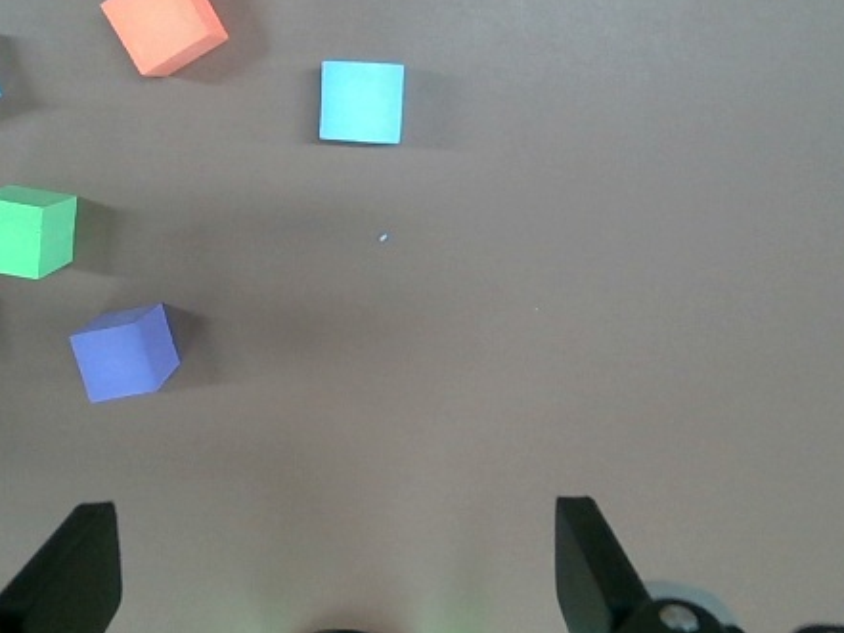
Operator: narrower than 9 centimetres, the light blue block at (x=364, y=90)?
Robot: Yes.
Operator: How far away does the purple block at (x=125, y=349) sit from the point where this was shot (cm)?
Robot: About 59.6 centimetres from the camera.
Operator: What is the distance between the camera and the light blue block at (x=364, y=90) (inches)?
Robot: Close to 21.7 inches.
